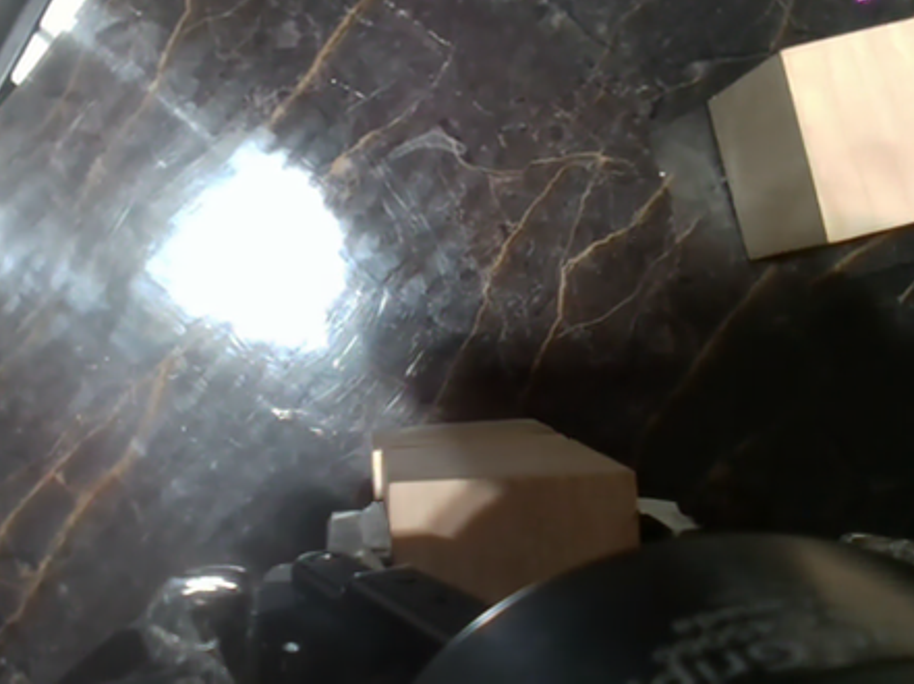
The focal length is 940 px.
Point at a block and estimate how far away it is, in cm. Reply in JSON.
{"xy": [848, 125], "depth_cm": 23.6}
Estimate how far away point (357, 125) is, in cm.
28.7
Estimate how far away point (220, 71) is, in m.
0.287
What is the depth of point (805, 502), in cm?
28.5
